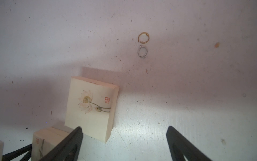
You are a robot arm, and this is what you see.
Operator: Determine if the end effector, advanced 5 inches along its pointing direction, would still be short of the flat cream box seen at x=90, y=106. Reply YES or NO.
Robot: NO
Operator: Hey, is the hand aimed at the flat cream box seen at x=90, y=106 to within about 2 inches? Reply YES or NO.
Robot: NO
